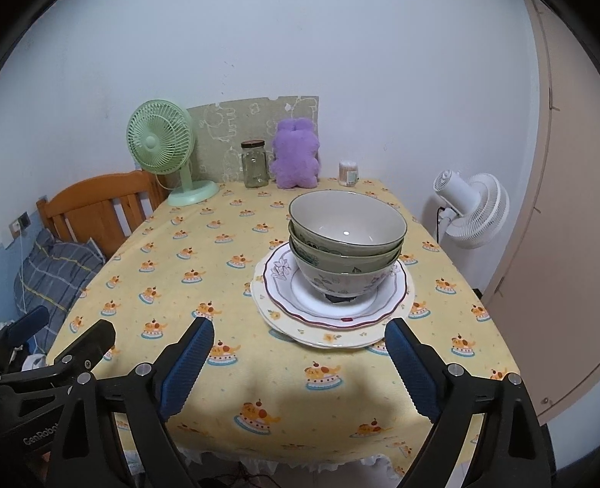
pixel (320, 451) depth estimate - 15 centimetres
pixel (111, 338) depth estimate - 10 centimetres
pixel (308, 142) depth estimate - 63 centimetres
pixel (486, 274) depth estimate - 106 centimetres
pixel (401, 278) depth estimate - 27 centimetres
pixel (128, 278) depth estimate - 35 centimetres
